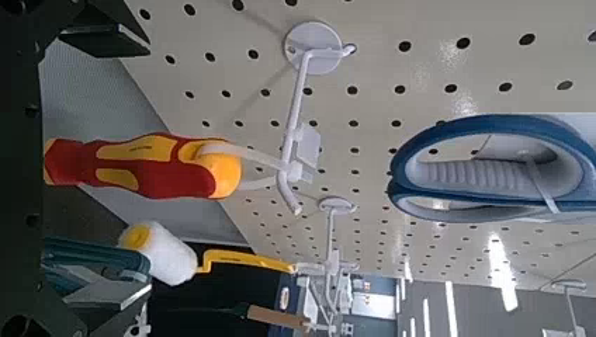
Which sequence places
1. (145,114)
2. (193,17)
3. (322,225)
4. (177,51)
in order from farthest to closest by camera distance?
(322,225)
(145,114)
(177,51)
(193,17)

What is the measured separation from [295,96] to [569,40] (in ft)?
0.445

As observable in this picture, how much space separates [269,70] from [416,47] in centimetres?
8.6

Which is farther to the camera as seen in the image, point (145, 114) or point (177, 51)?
point (145, 114)

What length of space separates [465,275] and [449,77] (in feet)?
1.128

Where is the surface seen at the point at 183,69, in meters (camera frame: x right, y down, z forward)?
(-0.077, -0.068, 0.200)

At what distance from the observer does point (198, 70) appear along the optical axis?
7.86 inches

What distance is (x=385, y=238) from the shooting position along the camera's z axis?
356 mm

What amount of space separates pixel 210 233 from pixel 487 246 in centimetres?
40.5

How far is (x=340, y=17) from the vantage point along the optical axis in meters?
0.156

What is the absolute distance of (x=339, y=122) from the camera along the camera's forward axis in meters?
0.217

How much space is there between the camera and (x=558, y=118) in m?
0.085

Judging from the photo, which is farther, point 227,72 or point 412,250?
point 412,250

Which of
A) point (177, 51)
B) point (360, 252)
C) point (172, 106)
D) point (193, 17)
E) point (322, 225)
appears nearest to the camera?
point (193, 17)

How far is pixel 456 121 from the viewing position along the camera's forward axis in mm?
90

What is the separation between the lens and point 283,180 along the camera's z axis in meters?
0.124

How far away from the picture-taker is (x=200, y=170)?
12.4cm

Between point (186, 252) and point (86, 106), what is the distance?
17.4cm

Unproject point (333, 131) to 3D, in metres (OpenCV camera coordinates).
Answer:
(0.025, -0.030, 0.224)

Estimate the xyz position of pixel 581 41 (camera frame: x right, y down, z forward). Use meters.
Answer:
(0.136, -0.064, 0.147)

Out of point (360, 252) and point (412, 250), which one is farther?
point (360, 252)

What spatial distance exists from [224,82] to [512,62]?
0.554 ft

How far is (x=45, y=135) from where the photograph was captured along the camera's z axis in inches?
13.63
